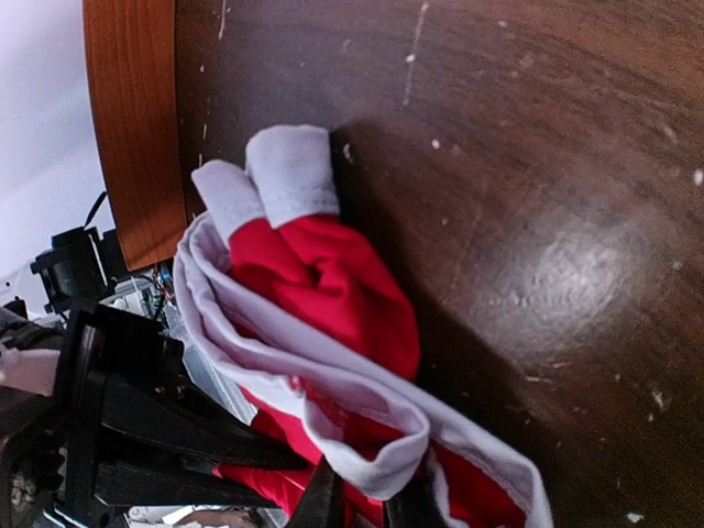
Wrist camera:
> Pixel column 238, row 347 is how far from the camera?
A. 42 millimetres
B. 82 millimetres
B
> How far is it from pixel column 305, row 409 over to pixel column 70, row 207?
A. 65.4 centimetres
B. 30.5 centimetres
A
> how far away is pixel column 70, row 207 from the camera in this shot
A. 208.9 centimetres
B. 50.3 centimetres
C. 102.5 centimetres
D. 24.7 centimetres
B
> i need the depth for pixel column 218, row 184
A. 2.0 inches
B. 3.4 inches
B
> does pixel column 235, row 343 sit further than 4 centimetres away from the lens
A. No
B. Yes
B
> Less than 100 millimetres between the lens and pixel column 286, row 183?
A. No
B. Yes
B
